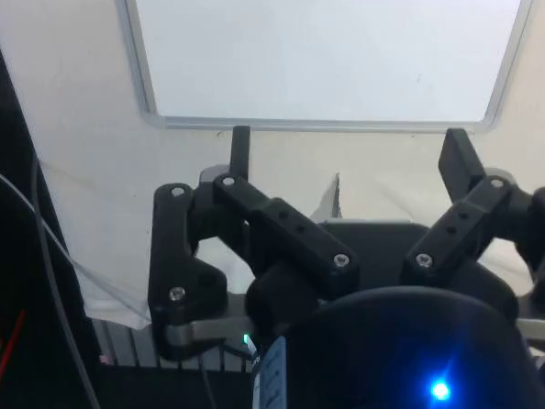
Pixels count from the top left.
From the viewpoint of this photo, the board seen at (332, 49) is 22.3 inches away.
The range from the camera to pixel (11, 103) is 25.5 inches.
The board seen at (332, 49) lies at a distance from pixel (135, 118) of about 9.3 inches.
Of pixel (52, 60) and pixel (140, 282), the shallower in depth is pixel (52, 60).
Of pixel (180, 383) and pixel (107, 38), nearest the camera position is pixel (107, 38).
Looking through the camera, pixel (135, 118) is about 25.2 inches away.
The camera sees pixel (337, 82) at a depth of 23.3 inches.
